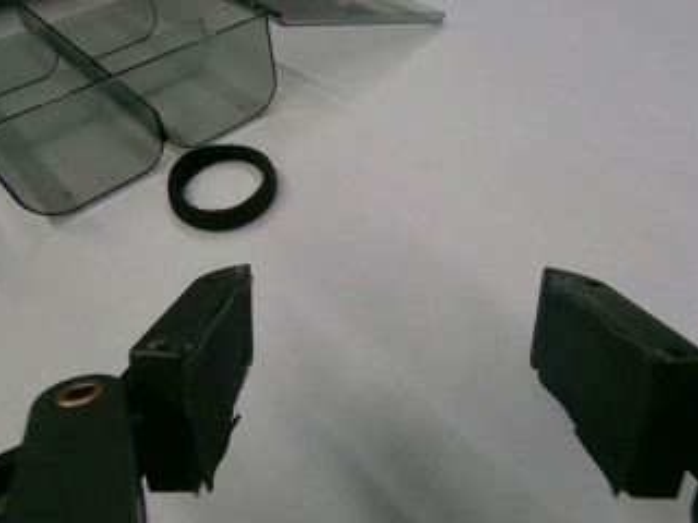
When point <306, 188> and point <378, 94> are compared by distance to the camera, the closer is point <306, 188>.
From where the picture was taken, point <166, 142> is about 8.5 inches away.
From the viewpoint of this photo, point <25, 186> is 6.7 inches away.
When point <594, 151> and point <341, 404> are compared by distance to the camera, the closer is point <341, 404>.
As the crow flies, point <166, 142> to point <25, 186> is 2.5 inches.
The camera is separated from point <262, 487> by 4.7 inches.
